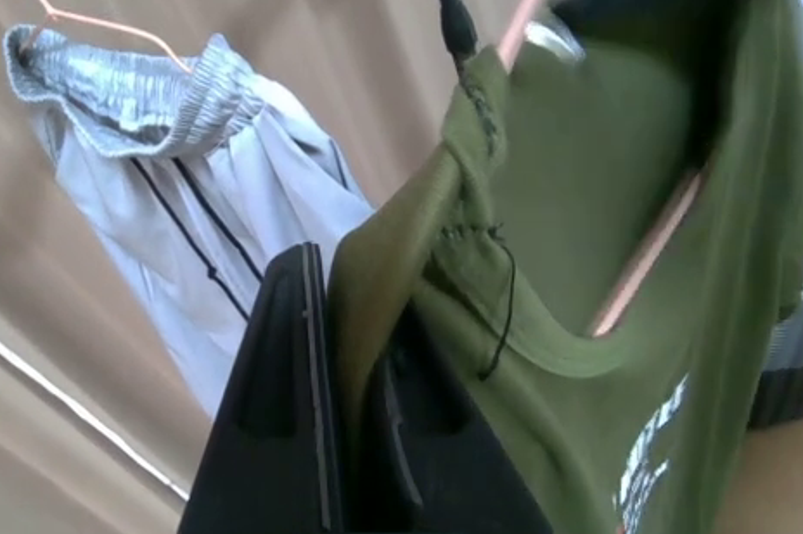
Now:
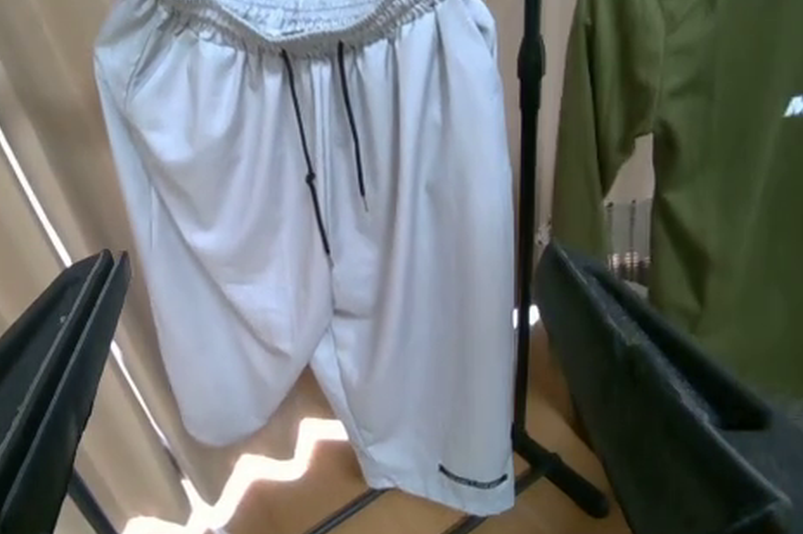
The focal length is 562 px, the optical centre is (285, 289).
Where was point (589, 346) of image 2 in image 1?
on the gripper
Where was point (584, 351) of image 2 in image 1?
on the gripper
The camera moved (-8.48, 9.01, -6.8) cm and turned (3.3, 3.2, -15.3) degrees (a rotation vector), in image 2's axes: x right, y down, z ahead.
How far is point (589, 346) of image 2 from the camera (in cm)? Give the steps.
Match in image 1: it moves with the camera, so can't triangulate
Depth ≈ 12.4 cm
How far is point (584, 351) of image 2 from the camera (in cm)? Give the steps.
Match in image 1: it moves with the camera, so can't triangulate
Depth ≈ 12.6 cm
